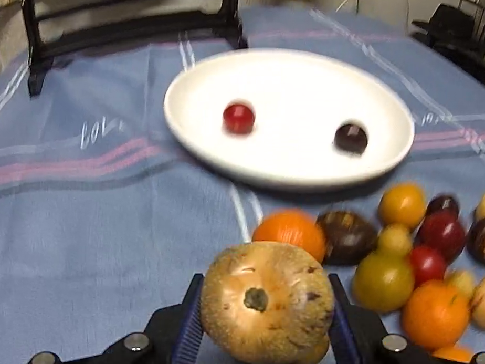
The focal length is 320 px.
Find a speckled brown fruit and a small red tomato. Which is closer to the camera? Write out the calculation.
Speckled brown fruit: pixel (268, 298), depth ≈ 9.5 cm
Small red tomato: pixel (239, 117), depth ≈ 29.2 cm
Comparison: 9.5 < 29.2
Closer: speckled brown fruit
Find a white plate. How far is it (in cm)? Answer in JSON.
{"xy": [300, 96], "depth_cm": 37.0}
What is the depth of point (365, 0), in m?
1.12
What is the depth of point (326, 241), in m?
0.21
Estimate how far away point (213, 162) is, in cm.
24.0
